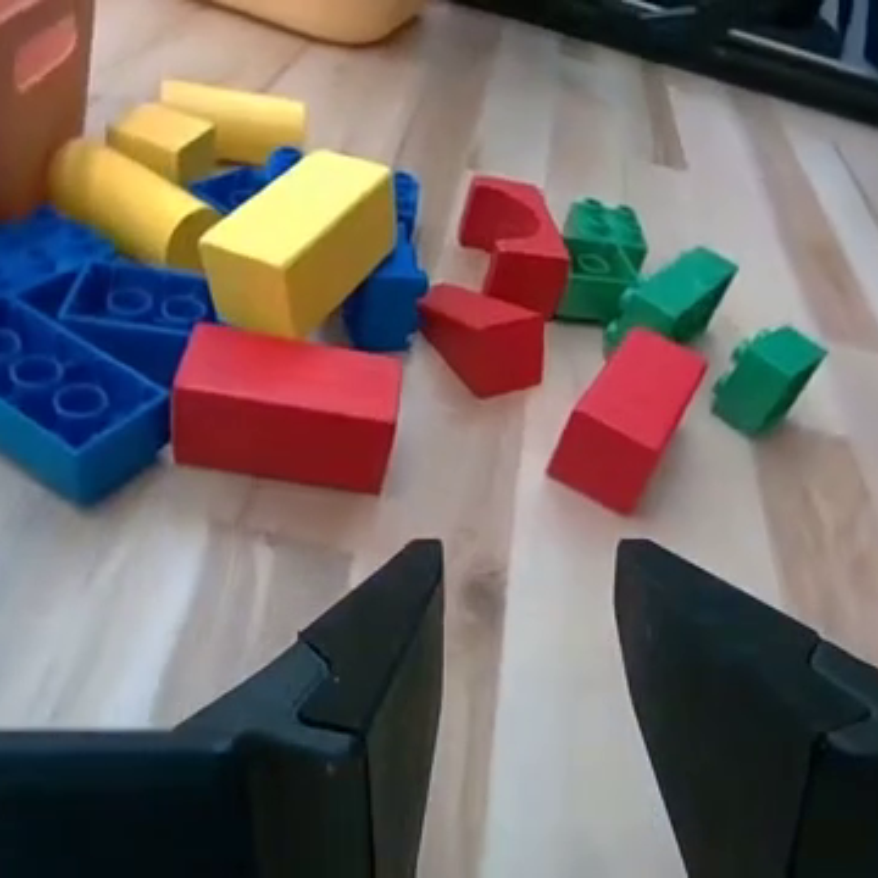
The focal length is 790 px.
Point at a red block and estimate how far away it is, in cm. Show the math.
Position in the image: (281, 401)
Opposite edges: (175, 390), (393, 426)
Apparent size = √((393 - 175)² + (426 - 390)²) = 221 px
Actual size ≈ 5.8 cm
Depth = focal length · actual size / apparent size = 790 · 5.8 / 221 = 20.7 cm
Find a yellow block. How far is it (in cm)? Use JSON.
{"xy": [291, 252], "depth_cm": 21.8}
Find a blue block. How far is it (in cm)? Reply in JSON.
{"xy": [59, 406], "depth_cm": 20.6}
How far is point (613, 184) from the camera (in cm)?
44.0
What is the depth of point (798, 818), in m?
0.061
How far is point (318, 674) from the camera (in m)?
0.068
